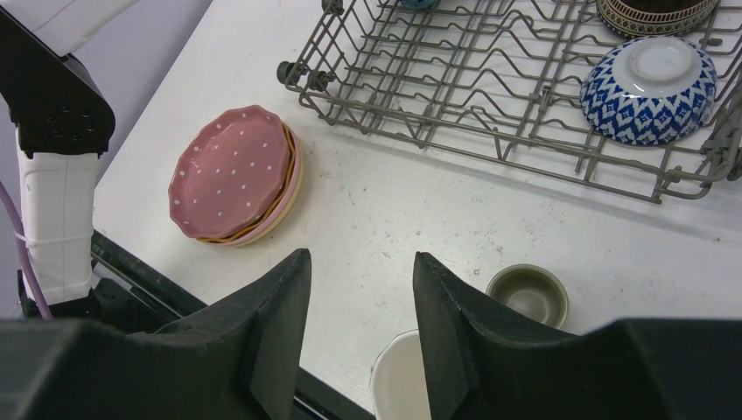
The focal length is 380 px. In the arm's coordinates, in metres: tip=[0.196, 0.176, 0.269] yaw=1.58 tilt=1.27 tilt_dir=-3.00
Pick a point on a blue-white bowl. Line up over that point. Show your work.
Blue-white bowl: pixel (647, 91)
Going straight down, the gripper lands at: (465, 319)
Offset right in the image ≈ 0.191 m
Offset up in the image ≈ 0.190 m
Image right, in the arm's axes = (cos(yaw), sin(yaw)) = (cos(1.58), sin(1.58)) = (-0.009, 1.000)
Image up, in the arm's axes = (-sin(yaw), cos(yaw)) = (-1.000, -0.009)
Move = offset right * image right + offset up * image up = 0.191 * (-0.009, 1.000) + 0.190 * (-1.000, -0.009) = (-0.192, 0.189) m
New position = tip + move = (0.196, 0.176) + (-0.192, 0.189) = (0.004, 0.365) m
Length of the move = sqrt((-0.192)^2 + 0.189^2) = 0.269 m
Already lined up (within 0.02 m)? 0.269 >= 0.02, so no
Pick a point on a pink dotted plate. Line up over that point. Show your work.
Pink dotted plate: pixel (233, 162)
Going straight down, the gripper lands at: (465, 319)
Offset right in the image ≈ -0.288 m
Offset up in the image ≈ 0.214 m
Image right, in the arm's axes = (cos(yaw), sin(yaw)) = (cos(1.58), sin(1.58)) = (-0.009, 1.000)
Image up, in the arm's axes = (-sin(yaw), cos(yaw)) = (-1.000, -0.009)
Move = offset right * image right + offset up * image up = -0.288 * (-0.009, 1.000) + 0.214 * (-1.000, -0.009) = (-0.211, -0.290) m
New position = tip + move = (0.196, 0.176) + (-0.211, -0.290) = (-0.015, -0.114) m
Length of the move = sqrt((-0.211)^2 + (-0.290)^2) = 0.359 m
Already lined up (within 0.02 m)? 0.359 >= 0.02, so no
